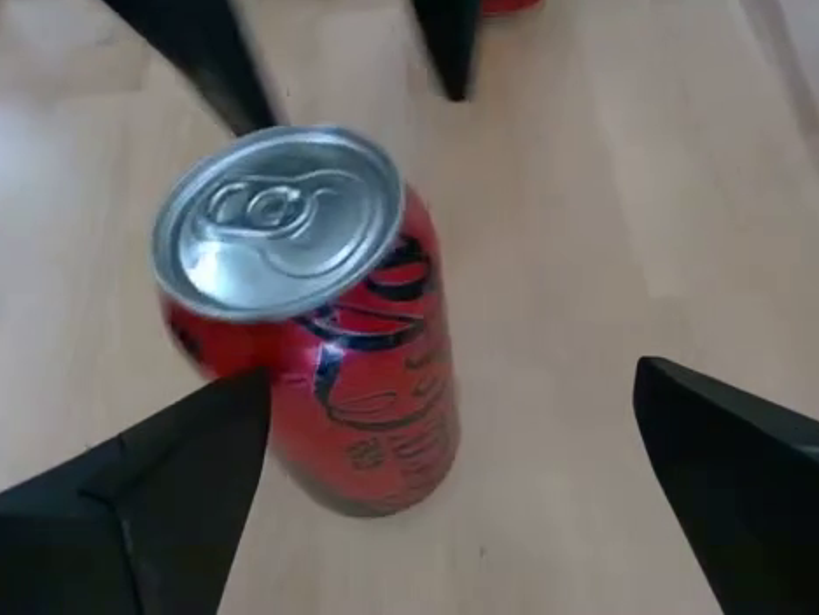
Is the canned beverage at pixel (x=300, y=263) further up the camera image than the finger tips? yes
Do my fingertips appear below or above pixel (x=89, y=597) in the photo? above
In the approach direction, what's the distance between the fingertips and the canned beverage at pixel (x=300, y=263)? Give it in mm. 7mm
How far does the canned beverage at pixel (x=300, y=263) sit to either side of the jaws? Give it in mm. left: 29mm
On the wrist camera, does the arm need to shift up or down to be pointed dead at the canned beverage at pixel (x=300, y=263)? up
